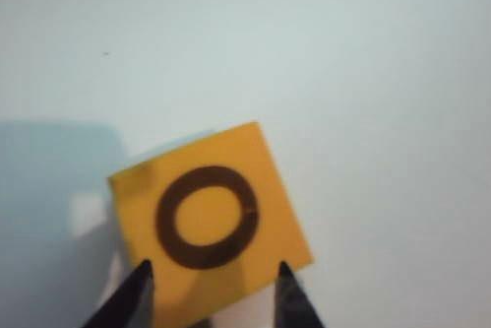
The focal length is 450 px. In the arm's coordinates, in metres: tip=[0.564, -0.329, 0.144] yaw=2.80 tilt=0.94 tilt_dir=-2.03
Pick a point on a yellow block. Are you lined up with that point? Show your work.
Yellow block: pixel (205, 211)
Spot straight below the gripper: (204, 285)
Error right in the image ~ -0.001 m
Error up in the image ~ 0.020 m
Image right, in the arm's axes = (cos(yaw), sin(yaw)) = (cos(2.80), sin(2.80)) = (-0.942, 0.335)
Image up, in the arm's axes = (-sin(yaw), cos(yaw)) = (-0.335, -0.942)
Move = error right * image right + error up * image up = -0.001 * (-0.942, 0.335) + 0.020 * (-0.335, -0.942) = (-0.006, -0.019) m
New position = tip + move = (0.564, -0.329) + (-0.006, -0.019) = (0.558, -0.348) m
Length of the move = sqrt((-0.006)**2 + (-0.019)**2) = 0.01992 m
Lined up (within 0.02 m)? 0.01992 < 0.02, so yes
